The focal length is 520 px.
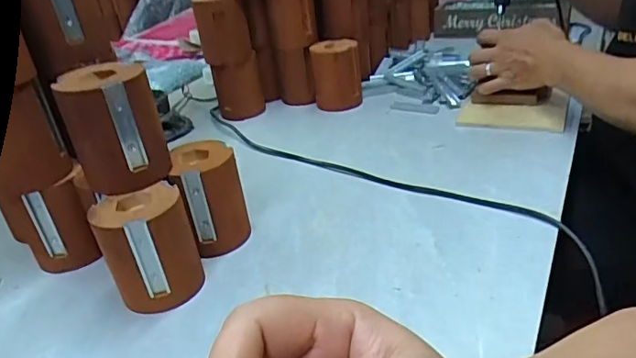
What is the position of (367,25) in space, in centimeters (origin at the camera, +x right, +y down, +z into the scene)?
(8.7, -27.2, 92.1)

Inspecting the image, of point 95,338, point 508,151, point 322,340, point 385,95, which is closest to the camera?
point 322,340

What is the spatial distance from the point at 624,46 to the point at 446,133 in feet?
0.793

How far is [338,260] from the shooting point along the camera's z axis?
511 mm

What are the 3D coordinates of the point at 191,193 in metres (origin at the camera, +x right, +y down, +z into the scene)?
(-0.124, 0.014, 0.511)

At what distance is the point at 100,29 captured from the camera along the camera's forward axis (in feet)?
1.731

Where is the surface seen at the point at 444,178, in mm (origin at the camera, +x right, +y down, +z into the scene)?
(153, -1, 620)

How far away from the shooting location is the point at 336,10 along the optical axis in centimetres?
88.0

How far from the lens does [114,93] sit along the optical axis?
0.441 meters

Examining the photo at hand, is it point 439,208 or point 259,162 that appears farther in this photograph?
point 259,162

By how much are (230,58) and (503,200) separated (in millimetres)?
481

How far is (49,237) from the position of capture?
540 mm

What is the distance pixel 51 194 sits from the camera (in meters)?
0.527

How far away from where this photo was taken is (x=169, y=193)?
471 millimetres

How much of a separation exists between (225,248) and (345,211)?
140mm

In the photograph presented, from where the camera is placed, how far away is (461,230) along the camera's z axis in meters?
0.532

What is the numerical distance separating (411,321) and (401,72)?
595 millimetres

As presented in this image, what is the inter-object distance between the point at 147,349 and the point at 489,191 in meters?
0.390

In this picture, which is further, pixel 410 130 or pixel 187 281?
pixel 410 130

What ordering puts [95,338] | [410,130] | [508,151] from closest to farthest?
[95,338] → [508,151] → [410,130]

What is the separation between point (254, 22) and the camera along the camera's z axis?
839 mm

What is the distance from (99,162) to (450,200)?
0.365 metres

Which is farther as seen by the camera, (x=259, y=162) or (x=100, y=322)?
(x=259, y=162)
